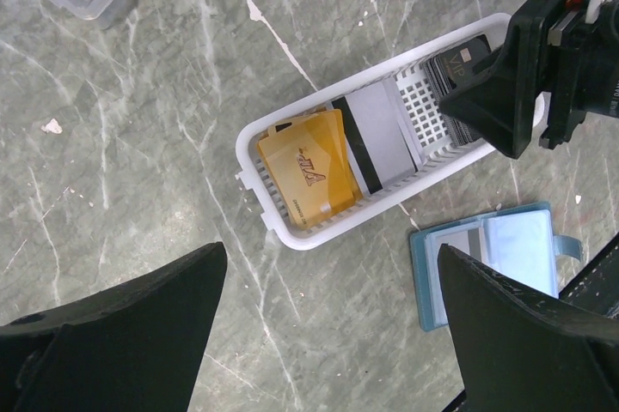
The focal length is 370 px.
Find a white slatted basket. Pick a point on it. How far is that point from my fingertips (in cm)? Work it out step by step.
Where the fingertips would meet: at (330, 252), depth ≈ 14.9 cm
White slatted basket: at (449, 158), depth ≈ 33.5 cm
Forward = object depth - fingertip depth = 33.5 - 14.9 = 18.6 cm
Right of the fingertips ≈ 10.0 cm
Down from the fingertips ≈ -6.3 cm
Distance = sqrt(forward^2 + right^2 + down^2) = sqrt(18.6^2 + 10.0^2 + (-6.3)^2) = 22.0 cm
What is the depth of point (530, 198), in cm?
39.9
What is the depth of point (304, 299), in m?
0.340
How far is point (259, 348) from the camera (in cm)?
33.3
